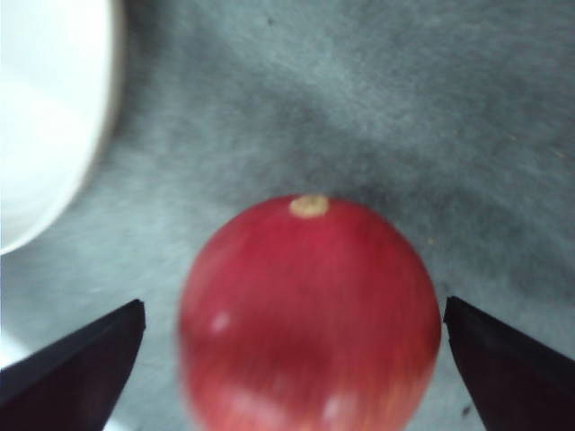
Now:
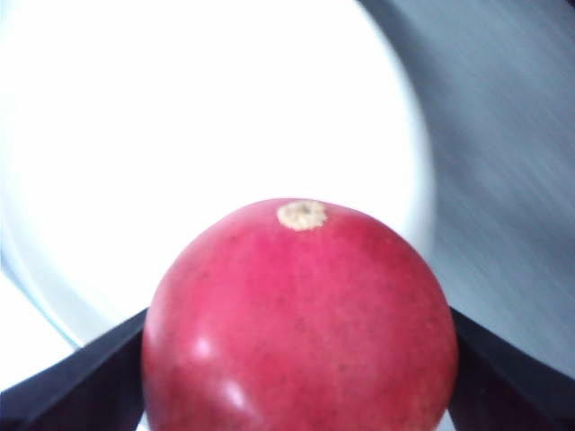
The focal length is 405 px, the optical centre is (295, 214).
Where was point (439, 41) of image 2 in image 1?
out of view
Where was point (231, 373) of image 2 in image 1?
moved
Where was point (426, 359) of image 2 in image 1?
on the gripper
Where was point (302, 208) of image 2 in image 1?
moved
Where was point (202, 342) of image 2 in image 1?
moved
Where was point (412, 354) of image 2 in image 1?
on the gripper
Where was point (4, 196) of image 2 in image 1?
out of view
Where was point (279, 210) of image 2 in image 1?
moved
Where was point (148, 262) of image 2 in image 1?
out of view
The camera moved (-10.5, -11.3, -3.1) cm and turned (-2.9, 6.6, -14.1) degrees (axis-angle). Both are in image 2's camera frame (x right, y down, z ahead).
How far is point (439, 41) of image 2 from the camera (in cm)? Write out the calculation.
Same point in image 1: out of view, so can't triangulate
Depth by eye: about 16.3 cm
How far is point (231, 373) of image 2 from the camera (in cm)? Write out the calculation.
Same point in image 1: it moved, so can't triangulate
Depth by eye: about 7.3 cm
